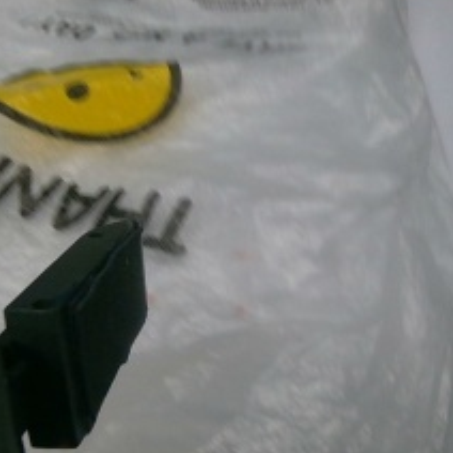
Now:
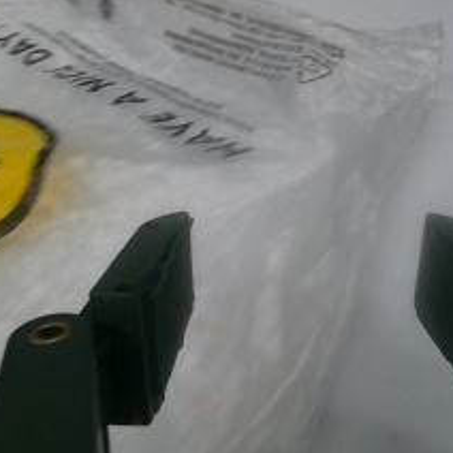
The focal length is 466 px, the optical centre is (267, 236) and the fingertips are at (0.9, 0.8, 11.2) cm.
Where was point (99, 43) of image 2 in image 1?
[132, 16]
